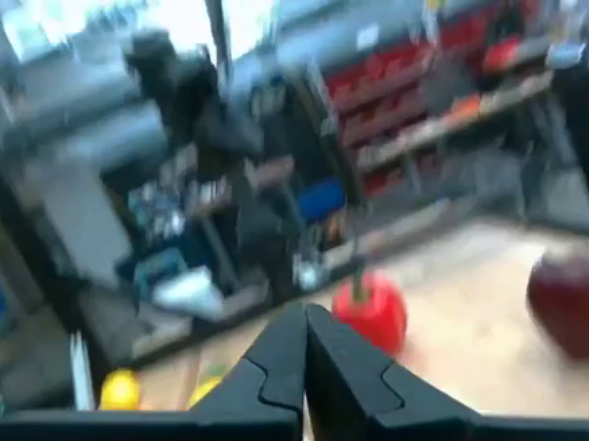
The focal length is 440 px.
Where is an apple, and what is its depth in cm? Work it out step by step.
Pixel: (580, 302)
Edges: (579, 251), (579, 359)
Size in pixels = 359 - 251 = 108 px
Physical size: about 8.7 cm
Depth = focal length * physical size / size in pixels = 440 * 8.7 / 108 = 35.4 cm
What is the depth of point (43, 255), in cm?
73.7
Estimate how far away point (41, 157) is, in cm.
373.1
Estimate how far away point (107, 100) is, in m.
3.649
